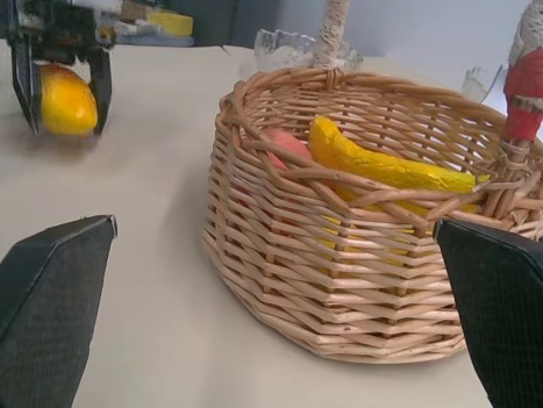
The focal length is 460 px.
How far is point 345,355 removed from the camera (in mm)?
239

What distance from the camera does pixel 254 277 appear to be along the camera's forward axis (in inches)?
9.70

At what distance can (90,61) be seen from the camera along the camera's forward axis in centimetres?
36.3

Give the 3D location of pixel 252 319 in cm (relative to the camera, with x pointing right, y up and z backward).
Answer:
(-1.1, -6.4, -25.6)

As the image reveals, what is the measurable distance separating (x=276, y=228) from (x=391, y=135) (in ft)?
0.626

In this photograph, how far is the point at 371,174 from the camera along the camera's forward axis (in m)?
0.290

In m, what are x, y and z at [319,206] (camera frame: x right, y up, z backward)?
(0.021, -0.001, -0.208)

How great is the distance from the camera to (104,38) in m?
0.340

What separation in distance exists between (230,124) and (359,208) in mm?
91

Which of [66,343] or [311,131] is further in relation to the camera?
[311,131]

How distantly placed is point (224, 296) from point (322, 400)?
0.081 metres

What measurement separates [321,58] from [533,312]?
0.305 meters

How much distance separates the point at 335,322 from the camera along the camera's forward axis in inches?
8.99

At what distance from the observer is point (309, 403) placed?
215mm

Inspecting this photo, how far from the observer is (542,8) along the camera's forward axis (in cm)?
19.8

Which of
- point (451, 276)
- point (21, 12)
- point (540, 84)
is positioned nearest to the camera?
point (451, 276)

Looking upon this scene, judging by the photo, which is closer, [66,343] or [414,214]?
[66,343]

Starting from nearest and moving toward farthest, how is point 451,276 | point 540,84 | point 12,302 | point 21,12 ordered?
point 12,302
point 451,276
point 540,84
point 21,12

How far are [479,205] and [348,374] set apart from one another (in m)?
0.103

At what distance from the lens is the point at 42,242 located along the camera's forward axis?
72 mm

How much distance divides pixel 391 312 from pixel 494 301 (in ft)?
0.484

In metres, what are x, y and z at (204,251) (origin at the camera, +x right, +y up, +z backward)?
(-0.045, -0.032, -0.305)
